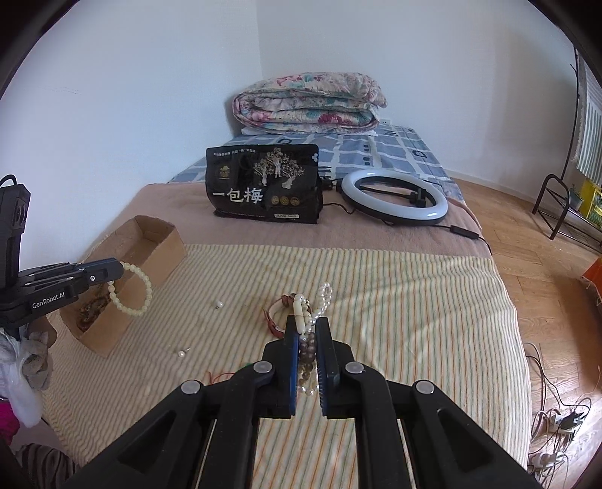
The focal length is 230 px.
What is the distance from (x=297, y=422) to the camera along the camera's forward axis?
0.646 ft

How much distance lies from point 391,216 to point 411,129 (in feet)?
3.947

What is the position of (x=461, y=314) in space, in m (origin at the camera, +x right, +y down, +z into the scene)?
(0.219, 0.073, 0.261)

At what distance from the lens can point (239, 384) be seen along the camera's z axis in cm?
6.2

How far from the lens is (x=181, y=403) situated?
2.02 inches

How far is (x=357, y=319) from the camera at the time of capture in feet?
0.916

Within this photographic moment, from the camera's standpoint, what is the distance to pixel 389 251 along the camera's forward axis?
1.187 feet

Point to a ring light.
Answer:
(395, 197)

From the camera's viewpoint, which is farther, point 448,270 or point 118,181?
point 118,181

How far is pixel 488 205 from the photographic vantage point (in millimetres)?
1099

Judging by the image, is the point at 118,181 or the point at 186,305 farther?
the point at 118,181

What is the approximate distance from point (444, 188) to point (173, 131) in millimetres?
967

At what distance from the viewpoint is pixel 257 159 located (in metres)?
0.393

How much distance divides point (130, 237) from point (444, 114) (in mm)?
1722

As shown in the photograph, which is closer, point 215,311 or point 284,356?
point 284,356

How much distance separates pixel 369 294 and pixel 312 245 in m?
0.137

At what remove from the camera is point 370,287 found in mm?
312

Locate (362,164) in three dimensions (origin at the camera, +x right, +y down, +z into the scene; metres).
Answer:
(0.194, -0.314, 0.686)
